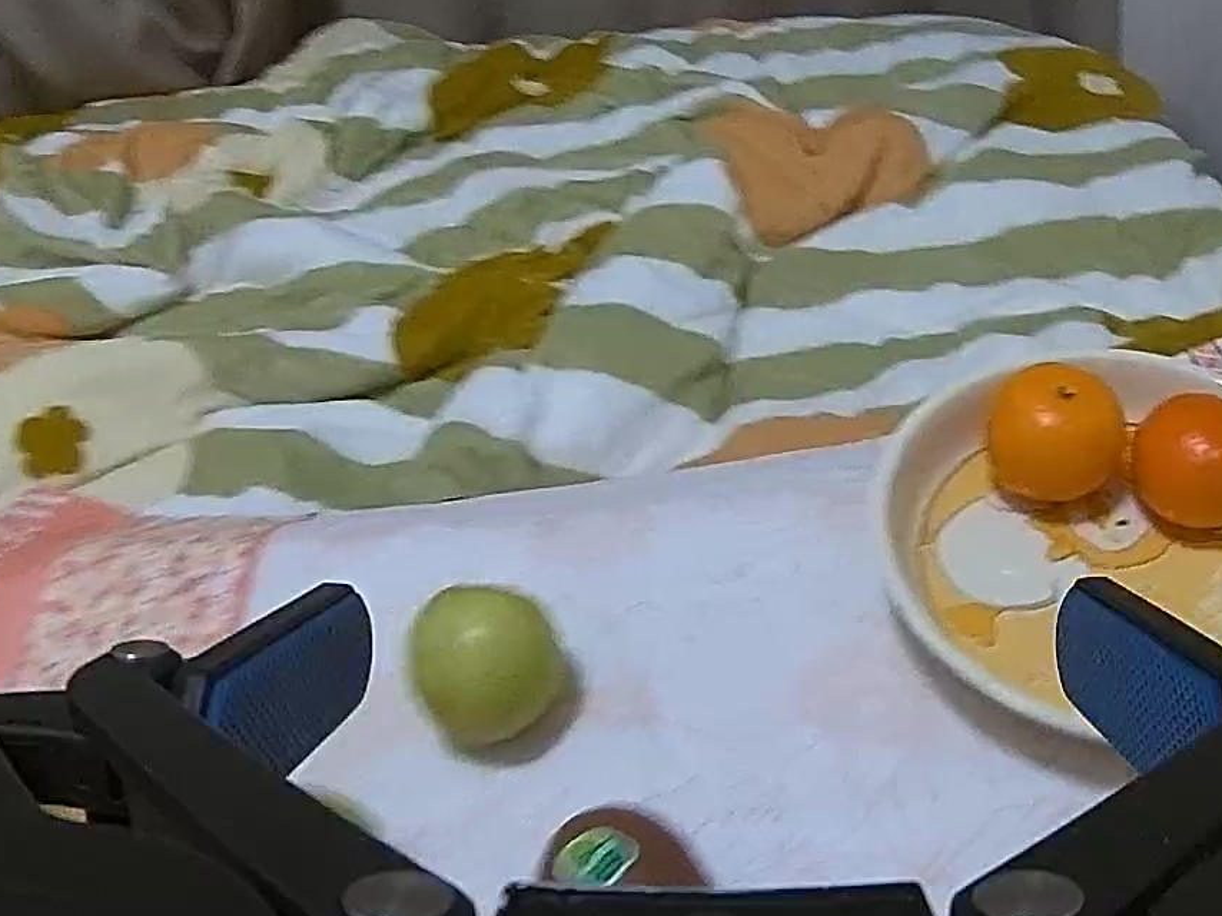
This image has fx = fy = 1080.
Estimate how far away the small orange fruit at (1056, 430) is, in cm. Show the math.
Physical span ≈ 5.5 cm
Edges: (1056, 362), (1056, 503)
Span in pixels = 503 - 362 = 141 px
Distance = focal length * physical span / span in pixels = 1080 * 5.5 / 141 = 42.1 cm
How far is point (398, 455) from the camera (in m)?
0.746
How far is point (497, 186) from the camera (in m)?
1.027
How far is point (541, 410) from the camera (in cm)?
71.3
